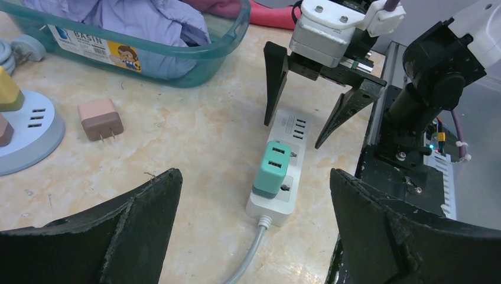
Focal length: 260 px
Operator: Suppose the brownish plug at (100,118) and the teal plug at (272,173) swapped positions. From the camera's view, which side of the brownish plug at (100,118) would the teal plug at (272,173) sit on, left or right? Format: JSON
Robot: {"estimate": "left"}
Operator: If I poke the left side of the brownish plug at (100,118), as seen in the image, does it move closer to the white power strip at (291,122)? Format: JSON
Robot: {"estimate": "yes"}
